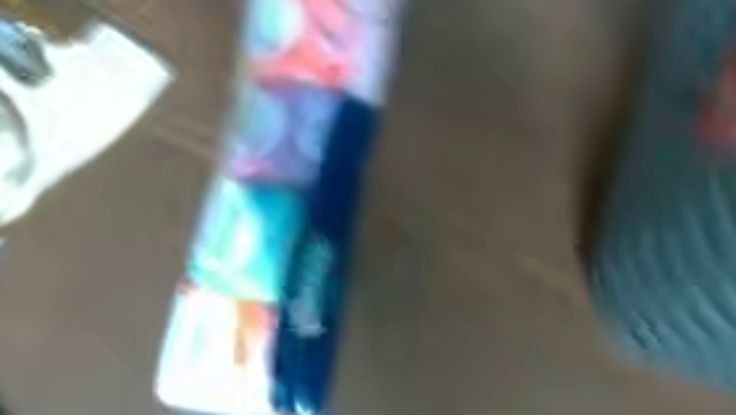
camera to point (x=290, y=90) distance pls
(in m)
0.417 meters.
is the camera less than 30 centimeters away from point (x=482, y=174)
Nope.
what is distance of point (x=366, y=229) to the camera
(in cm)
46.4 centimeters.
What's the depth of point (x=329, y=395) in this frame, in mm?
434 millimeters.
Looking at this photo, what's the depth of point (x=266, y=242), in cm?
39.0 centimeters.
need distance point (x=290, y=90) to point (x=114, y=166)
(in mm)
109 millimeters.
